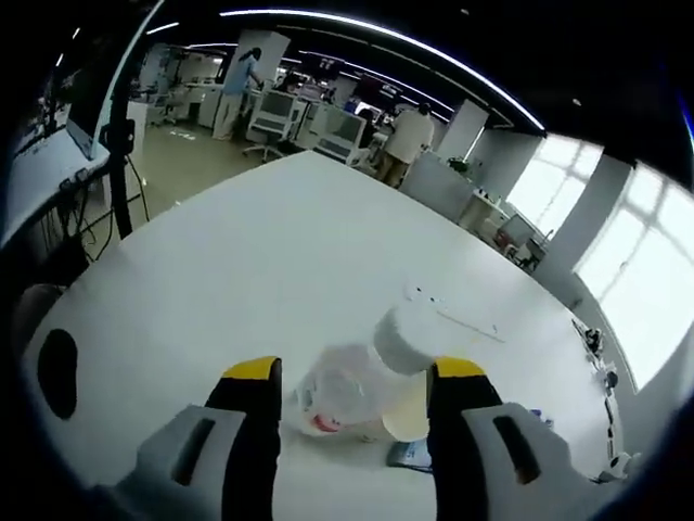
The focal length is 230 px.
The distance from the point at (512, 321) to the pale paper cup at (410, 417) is 527 millimeters.
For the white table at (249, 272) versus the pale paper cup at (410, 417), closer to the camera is the pale paper cup.
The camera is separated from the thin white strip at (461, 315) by 426 millimeters.
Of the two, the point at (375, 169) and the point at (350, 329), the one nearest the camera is the point at (350, 329).
